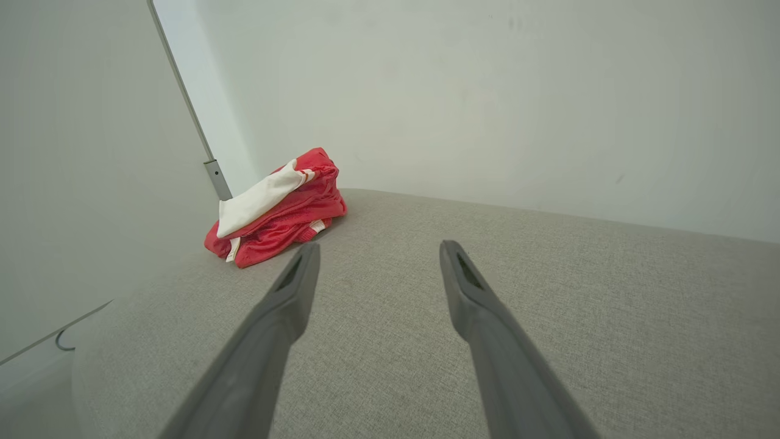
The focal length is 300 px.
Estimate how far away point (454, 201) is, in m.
0.454
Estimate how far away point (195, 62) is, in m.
1.006
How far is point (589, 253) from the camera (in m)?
0.282
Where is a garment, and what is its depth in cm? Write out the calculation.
Location: (276, 208)
Endpoints: (212, 252), (336, 179)
Span in pixels = sqrt((336 - 212)**2 + (252 - 179)**2) = 144 px
Actual span ~ 20.2 cm
Distance from the camera = focal length * actual span / span in pixels = 300 * 20.2 / 144 = 42.1 cm
